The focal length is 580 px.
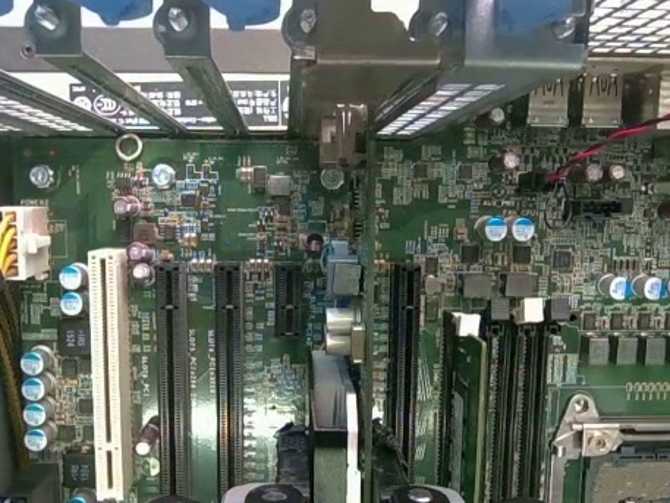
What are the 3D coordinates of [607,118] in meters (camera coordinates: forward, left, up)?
(0.193, -0.088, 0.043)

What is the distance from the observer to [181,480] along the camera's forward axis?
20.4cm

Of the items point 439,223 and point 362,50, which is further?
point 439,223

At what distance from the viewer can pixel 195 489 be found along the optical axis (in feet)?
0.672

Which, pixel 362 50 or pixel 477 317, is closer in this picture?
pixel 362 50

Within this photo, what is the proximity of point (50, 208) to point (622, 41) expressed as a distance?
183 millimetres

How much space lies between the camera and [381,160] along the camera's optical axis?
0.203 meters

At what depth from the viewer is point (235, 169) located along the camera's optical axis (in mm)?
198

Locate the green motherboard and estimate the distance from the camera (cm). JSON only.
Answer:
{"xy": [566, 273], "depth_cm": 21.1}

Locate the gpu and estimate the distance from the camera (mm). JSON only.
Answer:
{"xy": [335, 496], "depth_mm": 128}

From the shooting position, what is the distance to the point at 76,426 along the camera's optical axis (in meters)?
0.200

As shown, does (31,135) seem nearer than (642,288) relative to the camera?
Yes

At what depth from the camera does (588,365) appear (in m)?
0.215

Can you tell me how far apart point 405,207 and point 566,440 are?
10.5 centimetres

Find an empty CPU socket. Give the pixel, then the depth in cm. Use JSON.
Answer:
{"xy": [645, 474], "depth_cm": 21.9}

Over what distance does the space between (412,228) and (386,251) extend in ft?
0.041

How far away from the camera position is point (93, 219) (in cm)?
19.5

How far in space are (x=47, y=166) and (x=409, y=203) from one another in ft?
0.412

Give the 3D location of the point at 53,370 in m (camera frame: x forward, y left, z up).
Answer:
(0.196, 0.099, -0.042)

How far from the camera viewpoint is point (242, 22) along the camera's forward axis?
8.7cm
